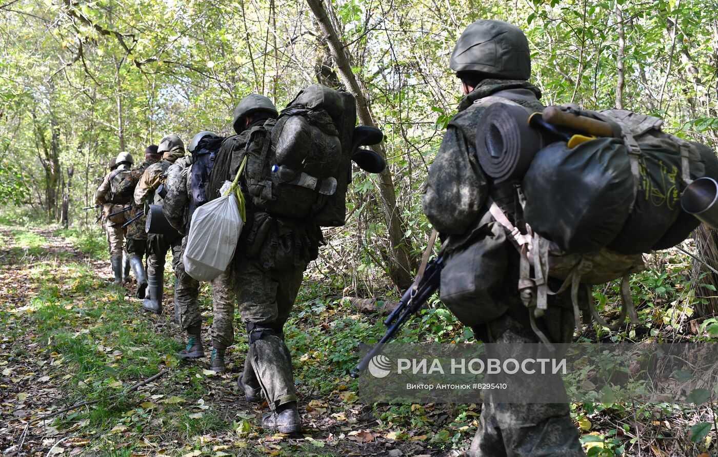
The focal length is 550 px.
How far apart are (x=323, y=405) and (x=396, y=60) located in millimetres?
3742

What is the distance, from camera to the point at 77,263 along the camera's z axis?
12.0m

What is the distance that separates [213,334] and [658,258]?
4.21 meters

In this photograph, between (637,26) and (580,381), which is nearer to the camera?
(580,381)

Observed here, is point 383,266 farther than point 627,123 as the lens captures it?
Yes

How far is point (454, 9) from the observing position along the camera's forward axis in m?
8.62

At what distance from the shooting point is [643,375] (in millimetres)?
3938

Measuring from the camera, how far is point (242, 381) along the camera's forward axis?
462 cm

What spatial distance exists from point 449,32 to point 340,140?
3.76m

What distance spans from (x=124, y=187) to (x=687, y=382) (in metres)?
7.66

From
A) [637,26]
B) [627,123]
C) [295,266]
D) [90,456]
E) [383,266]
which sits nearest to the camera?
[627,123]

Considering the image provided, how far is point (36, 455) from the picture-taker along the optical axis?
3484 mm

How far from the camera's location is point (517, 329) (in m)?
2.64

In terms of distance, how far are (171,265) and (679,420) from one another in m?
10.3

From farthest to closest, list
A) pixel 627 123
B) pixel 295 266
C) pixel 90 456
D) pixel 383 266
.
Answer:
1. pixel 383 266
2. pixel 295 266
3. pixel 90 456
4. pixel 627 123

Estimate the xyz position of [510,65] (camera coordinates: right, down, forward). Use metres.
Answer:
(0.79, -0.85, 2.83)

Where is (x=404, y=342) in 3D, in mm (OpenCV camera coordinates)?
(414, 1038, 4977)

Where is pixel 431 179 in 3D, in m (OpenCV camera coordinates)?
(0.36, -0.24, 2.73)

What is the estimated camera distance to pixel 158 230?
18.3 feet

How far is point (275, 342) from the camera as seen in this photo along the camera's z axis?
13.4 ft

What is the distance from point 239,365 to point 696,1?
5836 millimetres

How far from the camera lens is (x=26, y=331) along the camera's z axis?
654 cm

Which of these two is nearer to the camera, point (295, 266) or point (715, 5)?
point (295, 266)
